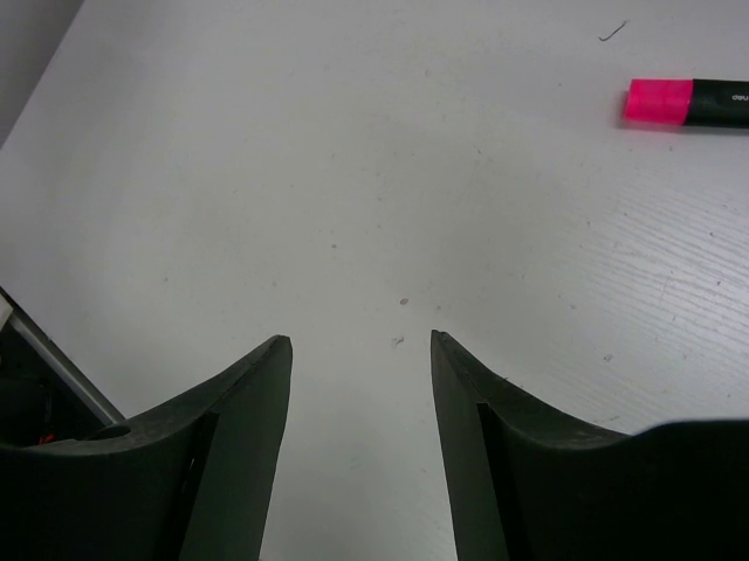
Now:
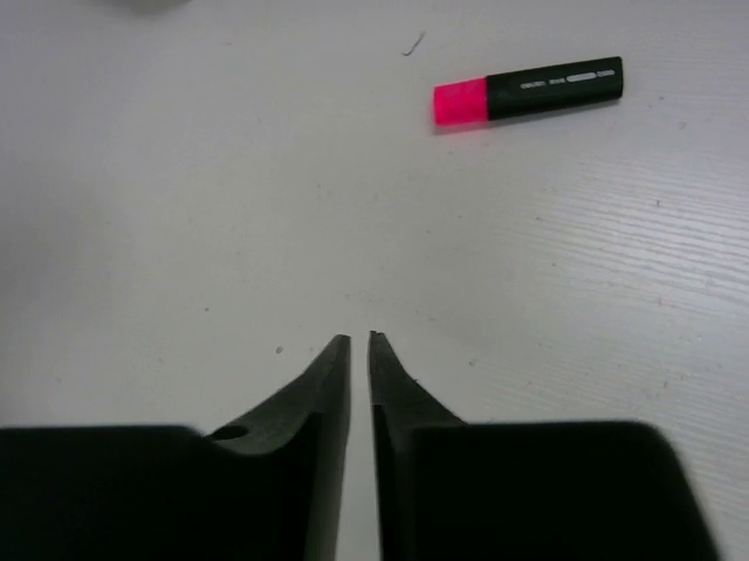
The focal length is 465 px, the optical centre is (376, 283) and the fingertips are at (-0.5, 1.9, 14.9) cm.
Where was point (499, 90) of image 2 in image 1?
[704, 96]
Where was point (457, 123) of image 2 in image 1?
[646, 121]
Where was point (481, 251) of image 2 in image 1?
[641, 253]
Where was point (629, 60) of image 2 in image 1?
out of view
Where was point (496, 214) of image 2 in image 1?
[666, 220]
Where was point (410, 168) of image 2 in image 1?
[582, 156]
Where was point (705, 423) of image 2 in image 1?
out of view
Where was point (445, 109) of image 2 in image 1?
[639, 104]
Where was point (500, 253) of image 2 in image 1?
[661, 259]
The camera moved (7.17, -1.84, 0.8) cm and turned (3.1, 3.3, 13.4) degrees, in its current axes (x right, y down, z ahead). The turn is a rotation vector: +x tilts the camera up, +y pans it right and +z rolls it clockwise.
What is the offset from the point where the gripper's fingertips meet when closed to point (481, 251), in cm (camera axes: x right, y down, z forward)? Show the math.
Same point in image 1: (641, 253)
Lens distortion: small
With the camera's turn undone = (641, 253) rotated by (-3.1, -3.3, -13.4) degrees = (595, 223)
Shift in x = 595 − 481 = 114 px
Pixels from centre = 595 − 376 = 219 px
Depth = (focal length × move right − pixels from centre × move ahead) ÷ shift = (465 × 7.17 − 219 × 0.8) ÷ 114 = (3334.05 − 175.2) ÷ 114 = 3158.85 ÷ 114 = 27.7 cm
Right of the camera = (x − centre x) × depth ÷ focal length = (481 − 376) × 27.7 ÷ 465 = 6.3 cm
Down from the camera = (y − centre y) × depth ÷ focal length = (251 − 283) × 27.7 ÷ 465 = -1.9 cm
From the fingertips = (right, down, depth) − fingertips = (6.3, -1.9, 27.7) − (-0.5, 1.9, 14.9) = (6.8, -3.8, 12.8) cm
Between the fingers? no
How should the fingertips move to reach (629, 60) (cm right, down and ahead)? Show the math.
Same point in image 1: out of view, so can't triangulate
Depth by eye ≈ 25.6 cm
Right of the camera ≈ 14.1 cm
Down from the camera ≈ -12.5 cm
From the fingertips = (right, down, depth) − fingertips = (14.1, -12.5, 25.6) − (-0.5, 1.9, 14.9) = (14.6, -14.4, 10.7) cm
Between the fingers? no
